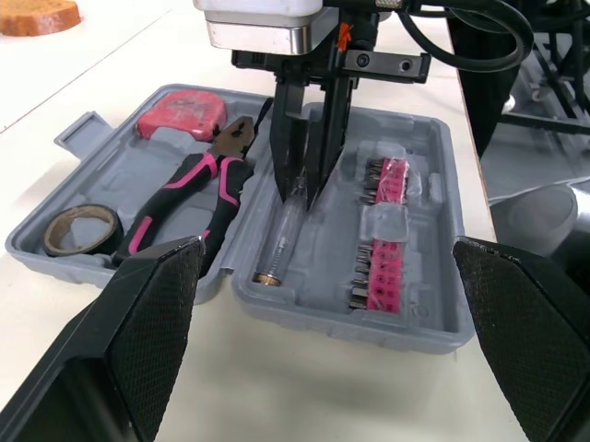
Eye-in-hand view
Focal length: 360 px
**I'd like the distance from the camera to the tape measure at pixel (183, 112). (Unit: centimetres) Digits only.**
28.9

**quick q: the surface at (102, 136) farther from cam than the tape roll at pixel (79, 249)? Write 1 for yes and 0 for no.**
1

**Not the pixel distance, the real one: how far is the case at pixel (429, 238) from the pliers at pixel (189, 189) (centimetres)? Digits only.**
15.3

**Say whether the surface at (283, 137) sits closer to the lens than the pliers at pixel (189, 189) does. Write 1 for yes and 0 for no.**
1

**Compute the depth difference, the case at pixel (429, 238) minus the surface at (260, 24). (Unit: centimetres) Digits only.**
10.2

